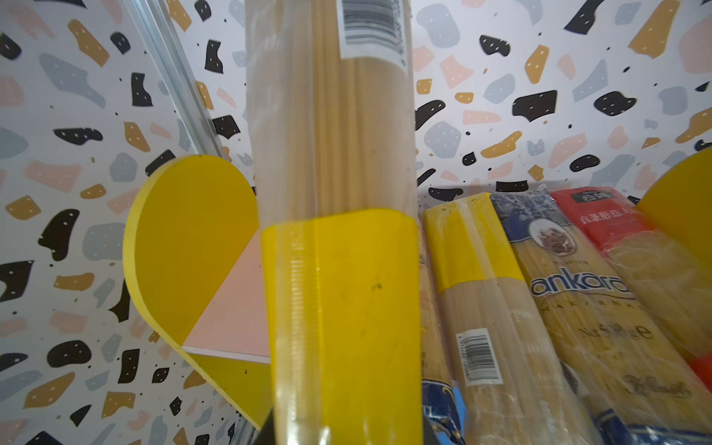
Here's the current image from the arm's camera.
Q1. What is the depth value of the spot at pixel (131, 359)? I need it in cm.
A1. 36.2 cm.

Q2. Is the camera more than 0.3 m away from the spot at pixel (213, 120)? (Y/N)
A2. Y.

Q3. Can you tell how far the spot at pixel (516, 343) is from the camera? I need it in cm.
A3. 17.9 cm.

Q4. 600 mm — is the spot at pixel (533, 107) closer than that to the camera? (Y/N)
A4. Y.

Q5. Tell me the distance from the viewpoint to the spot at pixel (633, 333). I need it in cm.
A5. 17.8 cm.

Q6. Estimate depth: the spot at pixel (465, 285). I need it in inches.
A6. 9.0 in.

